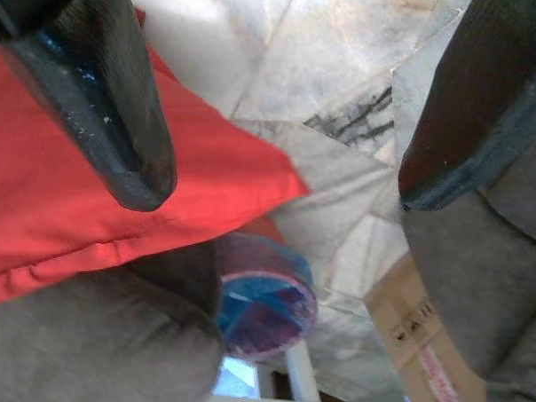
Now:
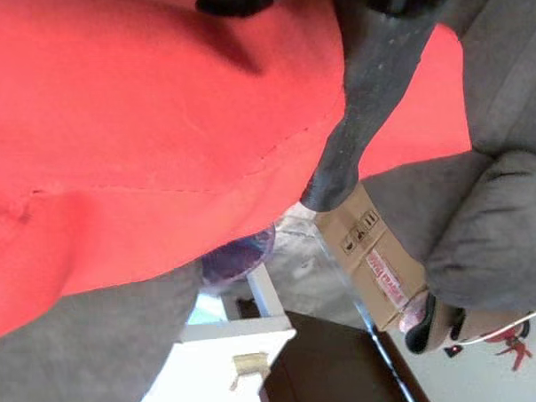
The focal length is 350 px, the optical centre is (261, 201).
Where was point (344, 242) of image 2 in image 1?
[395, 331]
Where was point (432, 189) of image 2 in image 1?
[500, 293]
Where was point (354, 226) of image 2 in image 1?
[408, 315]
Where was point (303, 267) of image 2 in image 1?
[348, 348]
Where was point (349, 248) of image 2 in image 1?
[400, 338]
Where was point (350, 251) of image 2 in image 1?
[402, 342]
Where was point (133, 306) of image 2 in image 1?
[145, 385]
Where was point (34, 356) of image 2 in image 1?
out of view
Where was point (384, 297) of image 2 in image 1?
out of view
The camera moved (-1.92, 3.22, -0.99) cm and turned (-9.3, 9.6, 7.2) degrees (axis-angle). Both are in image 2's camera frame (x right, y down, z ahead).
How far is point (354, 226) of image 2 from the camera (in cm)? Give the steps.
Match in image 1: (408, 315)
Lens distortion: small
Corrected for the turn = (408, 315) rotated by (9.3, -9.6, -7.2) degrees = (348, 237)
Parallax in y = 237 - 226 = 11 px
Pixels from centre = 237 - 201 = 36 px
Depth = (focal length × move down - pixels from centre × move ahead) / parallax = (350 × 3.22 - 36 × (-0.99)) / 11 = (1127 - (-35.64)) / 11 = 1162.64 / 11 = 105.7 cm
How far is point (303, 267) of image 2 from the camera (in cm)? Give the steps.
Match in image 1: (348, 348)
Lens distortion: small
Corrected for the turn = (348, 348) rotated by (9.3, -9.6, -7.2) degrees = (298, 274)
Parallax in y = 274 - 267 = 7 px, too small to triangulate
Depth ≈ 138.9 cm
